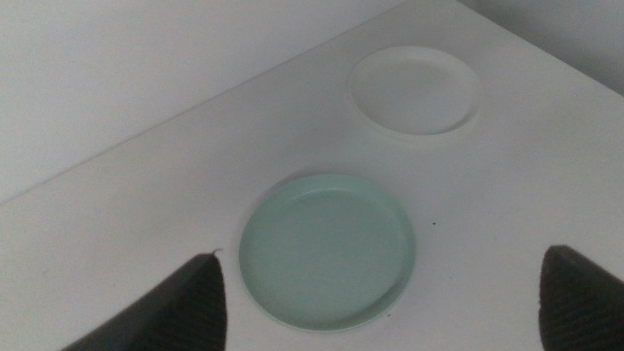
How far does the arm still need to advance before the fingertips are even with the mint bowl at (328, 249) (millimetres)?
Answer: Something like 383 mm.
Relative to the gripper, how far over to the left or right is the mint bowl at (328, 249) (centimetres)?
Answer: Approximately 4.4 cm left.
